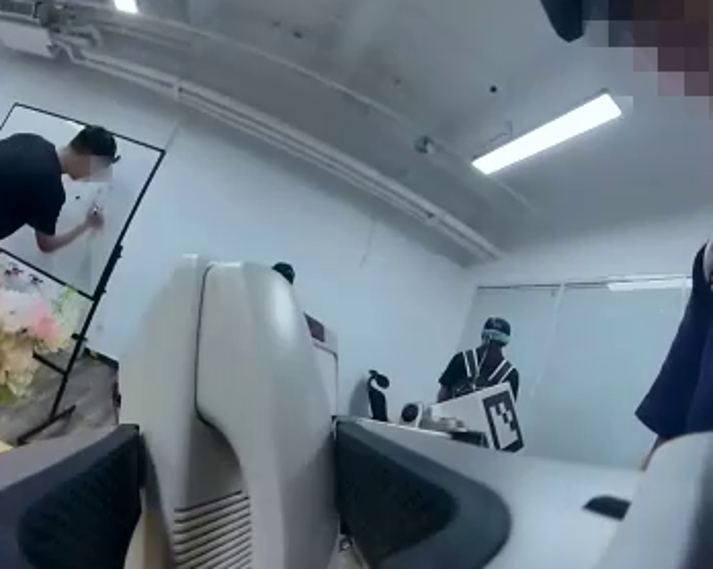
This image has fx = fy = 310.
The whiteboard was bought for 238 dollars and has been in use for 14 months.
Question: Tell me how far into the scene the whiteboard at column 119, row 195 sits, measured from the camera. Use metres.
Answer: 1.24

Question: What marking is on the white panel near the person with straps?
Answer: It has a black and white square pattern, like a fiducial marker.

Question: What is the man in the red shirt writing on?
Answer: His shirt is black; he's writing on a whiteboard.

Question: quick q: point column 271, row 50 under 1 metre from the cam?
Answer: no

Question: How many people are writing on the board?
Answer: One person is writing on the board.

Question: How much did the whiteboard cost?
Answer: 238 dollars

